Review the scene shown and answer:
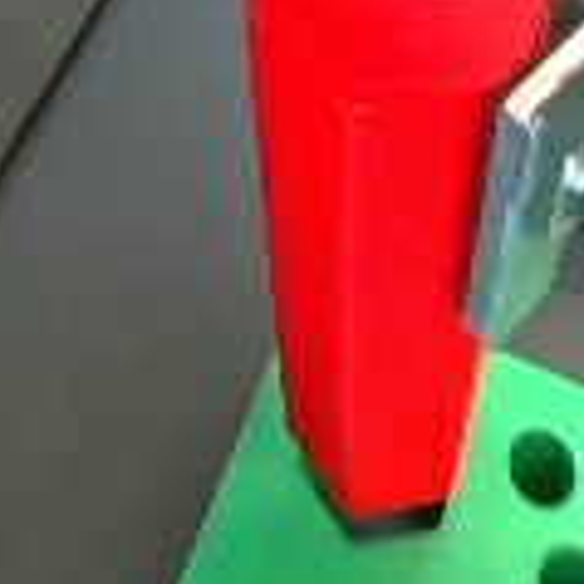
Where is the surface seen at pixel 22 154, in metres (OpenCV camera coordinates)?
(-0.133, -0.051, 0.392)

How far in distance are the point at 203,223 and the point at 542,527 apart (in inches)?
7.69

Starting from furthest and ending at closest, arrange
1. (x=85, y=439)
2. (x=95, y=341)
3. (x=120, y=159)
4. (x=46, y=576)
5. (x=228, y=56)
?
(x=228, y=56) > (x=120, y=159) > (x=95, y=341) > (x=85, y=439) > (x=46, y=576)

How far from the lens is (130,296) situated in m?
0.35

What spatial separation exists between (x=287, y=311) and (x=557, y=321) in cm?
21.3

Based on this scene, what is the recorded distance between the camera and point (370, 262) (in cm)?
12.6

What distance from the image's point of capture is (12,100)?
0.40 meters

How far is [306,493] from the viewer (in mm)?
242

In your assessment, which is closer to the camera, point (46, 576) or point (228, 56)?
point (46, 576)

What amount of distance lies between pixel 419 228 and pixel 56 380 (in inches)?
9.32

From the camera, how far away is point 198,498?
11.67 inches

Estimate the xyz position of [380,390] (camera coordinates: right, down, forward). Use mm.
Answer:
(17, 15, 149)

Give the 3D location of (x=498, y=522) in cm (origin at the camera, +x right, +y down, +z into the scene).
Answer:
(6.5, 5.4, 23.5)

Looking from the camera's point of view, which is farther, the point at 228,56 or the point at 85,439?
the point at 228,56

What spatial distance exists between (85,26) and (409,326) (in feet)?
1.16

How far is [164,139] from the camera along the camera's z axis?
15.54 inches

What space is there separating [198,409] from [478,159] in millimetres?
218

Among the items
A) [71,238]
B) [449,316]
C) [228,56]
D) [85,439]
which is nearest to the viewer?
[449,316]

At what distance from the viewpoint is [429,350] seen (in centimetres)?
14.4

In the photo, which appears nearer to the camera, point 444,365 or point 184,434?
point 444,365

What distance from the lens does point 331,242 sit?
4.97 inches

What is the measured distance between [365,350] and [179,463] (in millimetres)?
179

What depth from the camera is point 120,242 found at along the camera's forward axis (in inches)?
14.24
